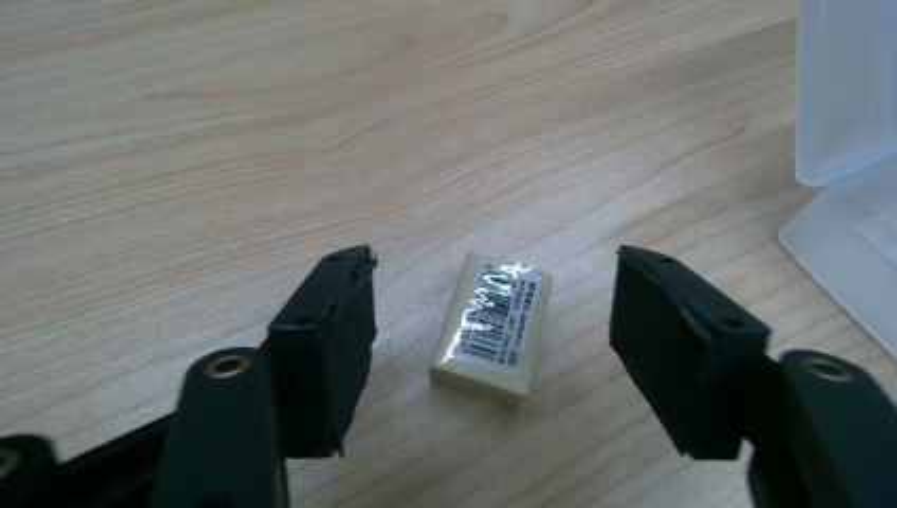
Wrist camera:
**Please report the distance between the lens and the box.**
131 millimetres from the camera.

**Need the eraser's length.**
I make the eraser about 33 millimetres.

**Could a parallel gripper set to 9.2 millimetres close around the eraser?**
nope

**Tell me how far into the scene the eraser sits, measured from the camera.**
Maybe 108 millimetres.

